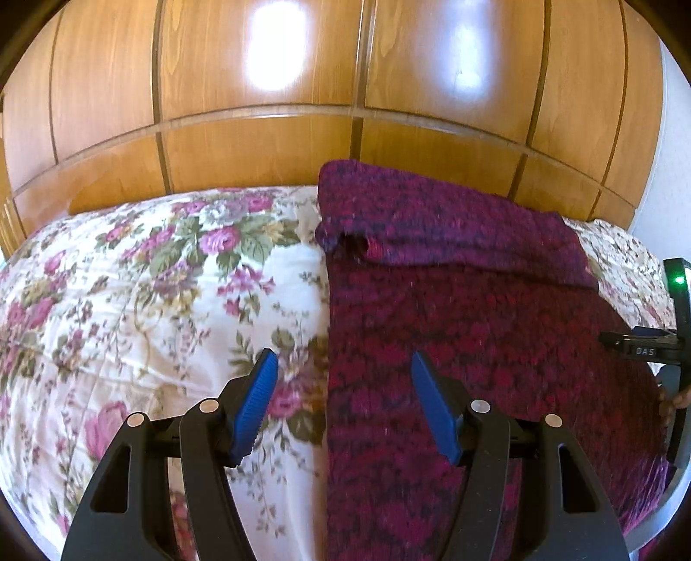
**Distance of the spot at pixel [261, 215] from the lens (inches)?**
It's 13 inches away.

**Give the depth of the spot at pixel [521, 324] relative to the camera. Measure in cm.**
Its depth is about 19 centimeters.

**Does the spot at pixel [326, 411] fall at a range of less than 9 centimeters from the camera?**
No.

